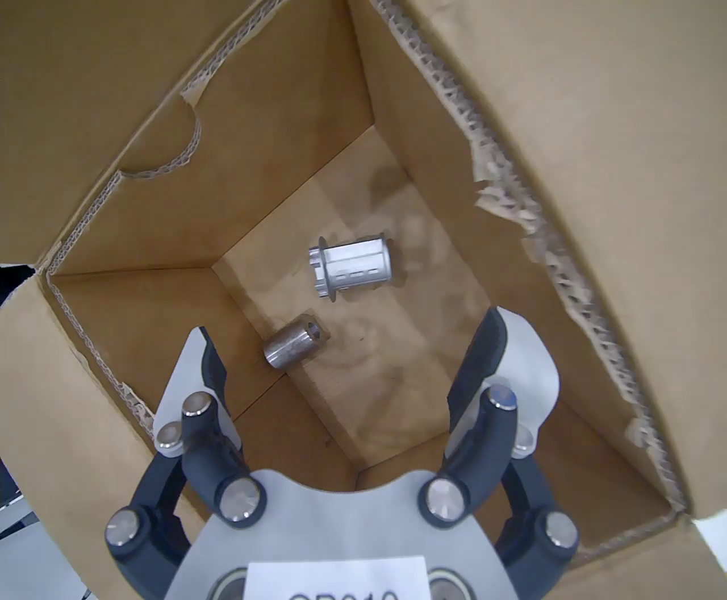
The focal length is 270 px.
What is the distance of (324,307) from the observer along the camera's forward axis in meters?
0.278

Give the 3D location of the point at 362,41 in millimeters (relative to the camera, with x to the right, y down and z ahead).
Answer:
(3, -132, 131)

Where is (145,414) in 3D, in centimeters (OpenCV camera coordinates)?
(-12.6, 6.8, 16.1)

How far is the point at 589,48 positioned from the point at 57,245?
258 millimetres

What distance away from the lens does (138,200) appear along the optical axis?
15.1 cm

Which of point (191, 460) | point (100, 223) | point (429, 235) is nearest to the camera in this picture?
point (191, 460)

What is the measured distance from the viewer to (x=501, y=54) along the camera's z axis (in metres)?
0.085

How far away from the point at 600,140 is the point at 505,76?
1.51 inches

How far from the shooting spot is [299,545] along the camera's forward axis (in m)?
0.048

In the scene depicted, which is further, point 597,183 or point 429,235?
point 429,235

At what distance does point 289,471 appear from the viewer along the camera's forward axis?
0.741 feet

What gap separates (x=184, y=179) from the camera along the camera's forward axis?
0.159m

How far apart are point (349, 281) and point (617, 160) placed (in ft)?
0.567

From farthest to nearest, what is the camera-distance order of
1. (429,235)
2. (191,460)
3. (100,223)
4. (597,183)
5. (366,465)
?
(366,465)
(429,235)
(100,223)
(597,183)
(191,460)

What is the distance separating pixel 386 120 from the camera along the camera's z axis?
0.626 ft

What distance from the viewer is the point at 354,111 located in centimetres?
19.5

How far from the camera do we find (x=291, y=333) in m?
0.255

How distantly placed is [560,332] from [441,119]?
117 mm

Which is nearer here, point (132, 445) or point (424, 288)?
point (132, 445)

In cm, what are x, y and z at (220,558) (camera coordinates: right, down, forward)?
(-2.4, 4.7, 4.8)

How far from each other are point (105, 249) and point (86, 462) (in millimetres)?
130

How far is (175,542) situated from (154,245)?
0.194 meters

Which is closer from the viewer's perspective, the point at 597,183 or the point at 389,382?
the point at 597,183
